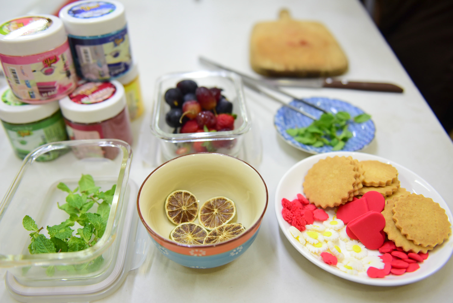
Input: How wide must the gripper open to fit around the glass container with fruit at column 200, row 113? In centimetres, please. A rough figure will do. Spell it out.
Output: ten centimetres
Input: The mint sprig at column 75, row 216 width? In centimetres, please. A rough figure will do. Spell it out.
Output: six centimetres
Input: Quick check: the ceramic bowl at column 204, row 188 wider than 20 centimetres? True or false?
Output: false
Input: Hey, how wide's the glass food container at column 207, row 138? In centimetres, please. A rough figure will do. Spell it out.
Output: eleven centimetres
